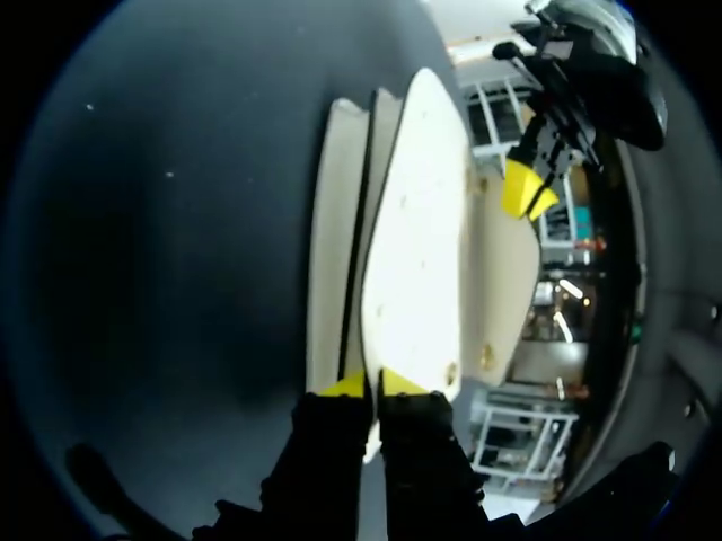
1. Find the distance between the surface at 222,230 and the camera.
Options: 7.8 centimeters | 16.4 centimeters
7.8 centimeters
2. From this vantage point, how far off is the surface at 568,331?
Options: 594.0 centimeters | 331.9 centimeters
331.9 centimeters
3. Tell me the distance from the viewpoint to the surface at 289,122.
Options: 16.8 centimeters | 9.7 centimeters
9.7 centimeters
4. Which is more close to camera, the surface at 476,87 or the surface at 216,163?
Options: the surface at 476,87 | the surface at 216,163
the surface at 216,163
5. Looking at this photo, what's the depth of the surface at 369,267?
Options: 3.1 centimeters | 8.9 centimeters | 5.3 centimeters
8.9 centimeters
6. Please give distance of the surface at 344,343 from the surface at 568,331.
Options: 993.0 centimeters | 497.8 centimeters | 1980.8 centimeters | 249.6 centimeters
497.8 centimeters
7. Checking: how far is the surface at 344,343 from my camera right now?
Options: 1.3 centimeters | 5.9 centimeters | 12.4 centimeters | 2.8 centimeters
12.4 centimeters
